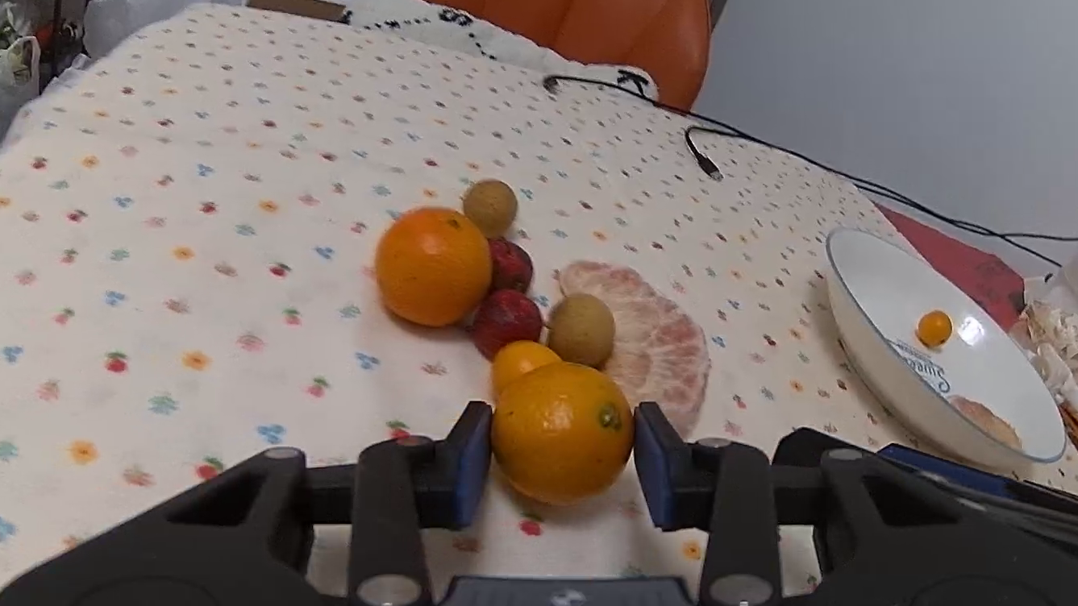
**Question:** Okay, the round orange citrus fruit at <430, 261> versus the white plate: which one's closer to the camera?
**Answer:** the round orange citrus fruit

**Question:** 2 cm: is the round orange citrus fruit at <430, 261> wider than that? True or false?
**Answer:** true

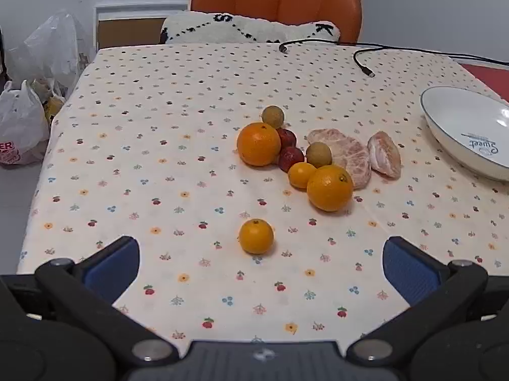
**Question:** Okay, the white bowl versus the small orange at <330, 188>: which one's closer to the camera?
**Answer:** the small orange

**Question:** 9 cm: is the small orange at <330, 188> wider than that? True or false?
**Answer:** false

